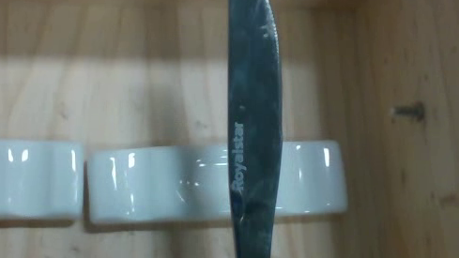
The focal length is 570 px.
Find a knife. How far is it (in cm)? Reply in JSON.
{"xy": [253, 62], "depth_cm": 17.1}
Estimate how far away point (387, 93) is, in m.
0.252
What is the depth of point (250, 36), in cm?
17.0
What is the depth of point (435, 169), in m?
0.220
